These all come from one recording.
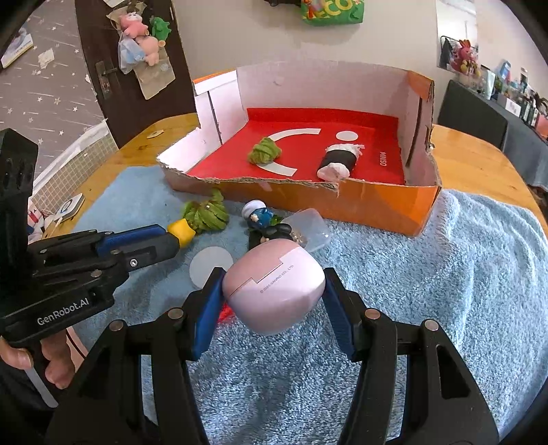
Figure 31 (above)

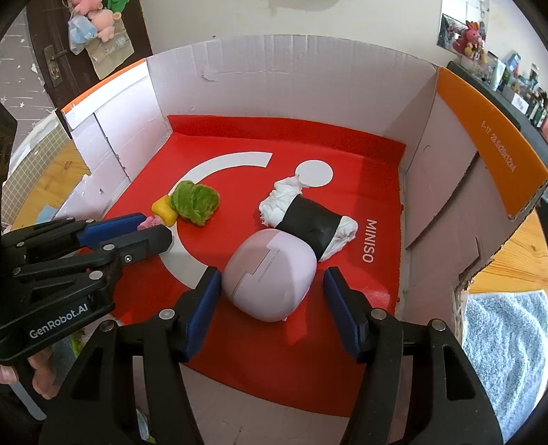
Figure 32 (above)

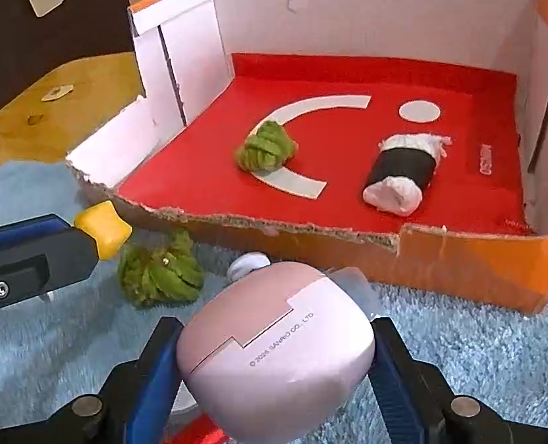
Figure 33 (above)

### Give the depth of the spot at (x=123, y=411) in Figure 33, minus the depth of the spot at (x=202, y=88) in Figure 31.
-0.165 m

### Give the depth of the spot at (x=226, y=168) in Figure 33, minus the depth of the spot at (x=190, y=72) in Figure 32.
0.108 m

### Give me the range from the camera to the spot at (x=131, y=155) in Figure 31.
0.401 m

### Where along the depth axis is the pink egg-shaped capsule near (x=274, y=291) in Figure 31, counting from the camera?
0.093 m

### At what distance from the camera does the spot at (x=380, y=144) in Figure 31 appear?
0.247 m

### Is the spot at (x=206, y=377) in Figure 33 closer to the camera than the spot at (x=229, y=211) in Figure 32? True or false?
True

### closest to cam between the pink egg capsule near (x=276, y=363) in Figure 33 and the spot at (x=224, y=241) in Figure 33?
The pink egg capsule near (x=276, y=363) in Figure 33

